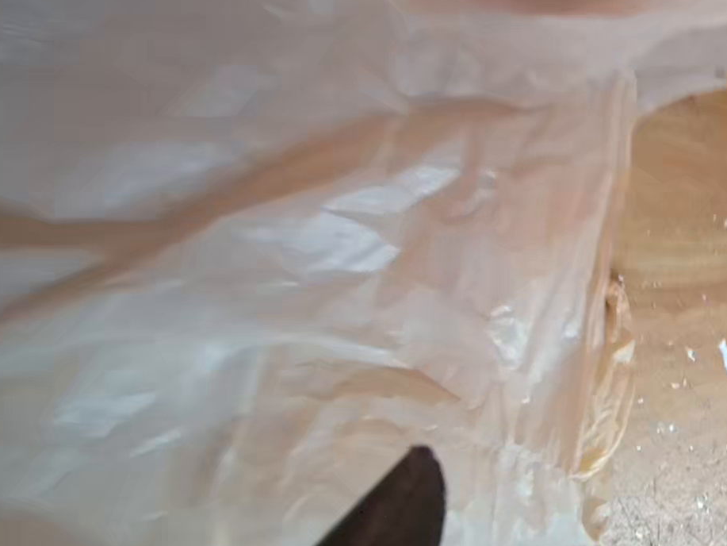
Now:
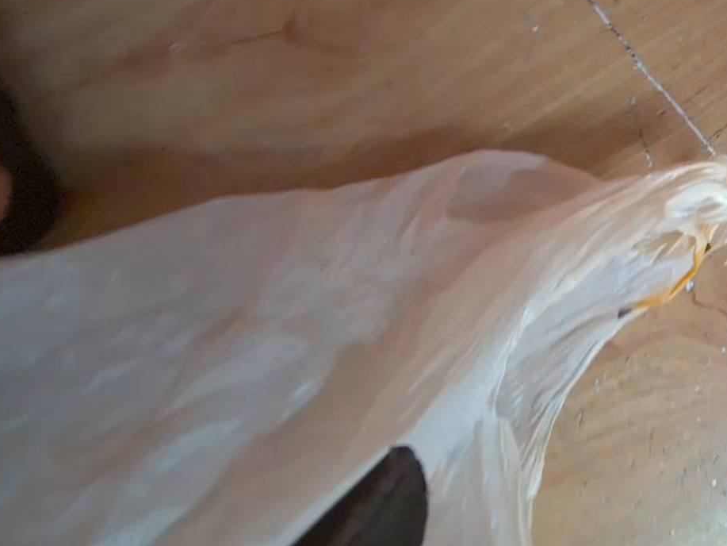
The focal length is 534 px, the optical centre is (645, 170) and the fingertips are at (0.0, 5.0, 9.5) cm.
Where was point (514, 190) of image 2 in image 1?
out of view
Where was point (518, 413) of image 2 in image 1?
[639, 88]
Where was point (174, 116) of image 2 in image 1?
out of view
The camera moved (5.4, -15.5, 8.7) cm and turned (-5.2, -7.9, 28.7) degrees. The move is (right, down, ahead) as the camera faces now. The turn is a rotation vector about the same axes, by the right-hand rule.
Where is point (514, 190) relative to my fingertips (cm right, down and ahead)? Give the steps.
Same point in image 1: out of view, so can't triangulate
Depth ≈ 20.1 cm
Right of the camera = (x - centre x) × depth / focal length = (514 - 645) × 20.1 / 534 = -4.9 cm
Down from the camera = (y - centre y) × depth / focal length = (190 - 170) × 20.1 / 534 = 0.8 cm
Offset = (right, down, depth) - fingertips = (-4.9, 0.8, 20.1) - (0.0, 5.0, 9.5) = (-4.9, -4.2, 10.6) cm
Would closing now pinch that exact spot? no
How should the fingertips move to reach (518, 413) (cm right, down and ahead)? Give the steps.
Same point in image 1: (639, 88)
Lens distortion: small
Without the rotation = (639, 88) rotated by (5.2, 7.9, -28.7) degrees = (659, 34)
Disparity in y = 34 - 413 = -379 px
Pixels from centre = 34 - 170 = -136 px
Depth = (focal length × move down - pixels from centre × move ahead) / disparity = (534 × (-15.5) - (-136) × 8.7) / (-379) = (-8277 - (-1183.2)) / (-379) = -7093.8 / (-379) = 18.7 cm
Right of the camera ≈ -4.5 cm
Down from the camera ≈ 8.0 cm
Offset = (right, down, depth) - fingertips = (-4.5, 8.0, 18.7) - (0.0, 5.0, 9.5) = (-4.5, 3.0, 9.2) cm
Would closing now pinch that exact spot? no
